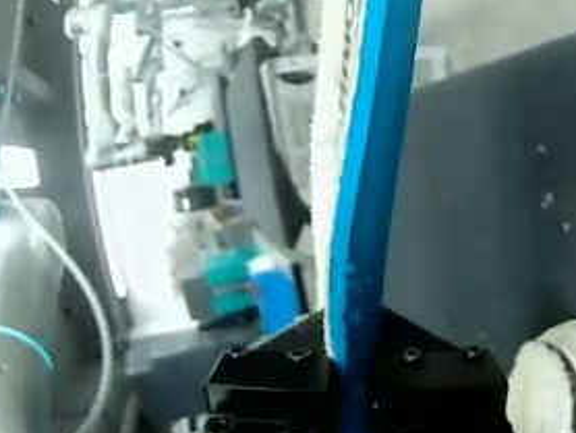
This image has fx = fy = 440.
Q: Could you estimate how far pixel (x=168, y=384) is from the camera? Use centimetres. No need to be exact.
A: About 186 centimetres from the camera.
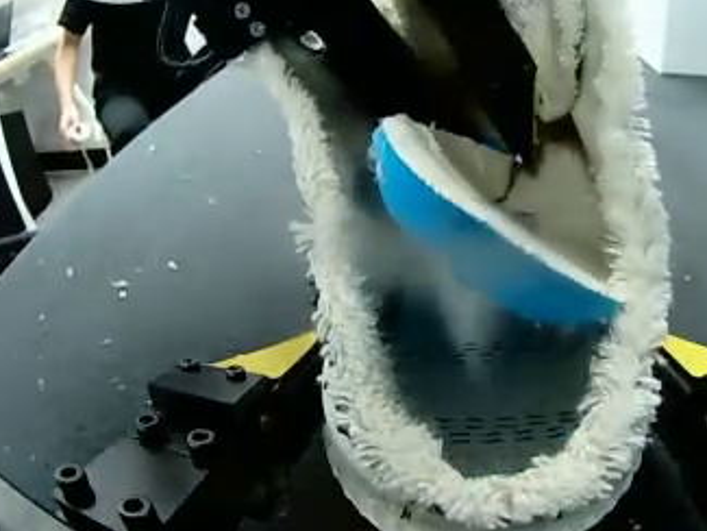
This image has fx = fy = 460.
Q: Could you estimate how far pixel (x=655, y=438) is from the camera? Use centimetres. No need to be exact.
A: About 9 centimetres from the camera.
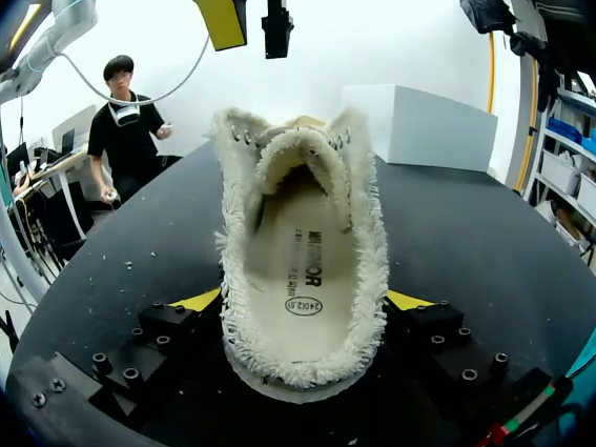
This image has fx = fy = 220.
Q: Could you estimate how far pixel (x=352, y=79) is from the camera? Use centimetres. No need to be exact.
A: About 126 centimetres from the camera.
